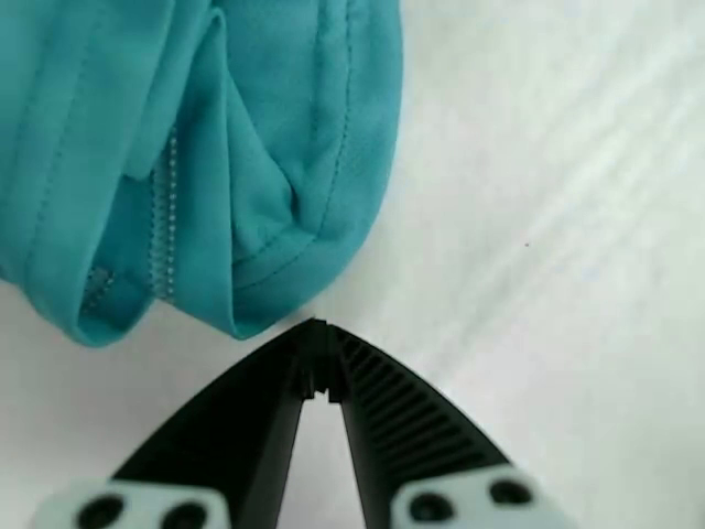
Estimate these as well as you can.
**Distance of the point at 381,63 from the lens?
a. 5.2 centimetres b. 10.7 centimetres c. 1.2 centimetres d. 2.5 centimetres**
b. 10.7 centimetres

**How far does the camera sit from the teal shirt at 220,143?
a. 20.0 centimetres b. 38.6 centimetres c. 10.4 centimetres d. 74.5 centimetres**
c. 10.4 centimetres

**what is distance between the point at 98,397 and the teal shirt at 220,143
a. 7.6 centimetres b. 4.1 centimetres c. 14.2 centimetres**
a. 7.6 centimetres

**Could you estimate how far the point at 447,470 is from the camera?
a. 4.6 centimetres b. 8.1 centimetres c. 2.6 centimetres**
b. 8.1 centimetres

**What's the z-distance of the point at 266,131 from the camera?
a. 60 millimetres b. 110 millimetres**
b. 110 millimetres

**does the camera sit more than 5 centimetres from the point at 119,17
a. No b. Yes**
b. Yes

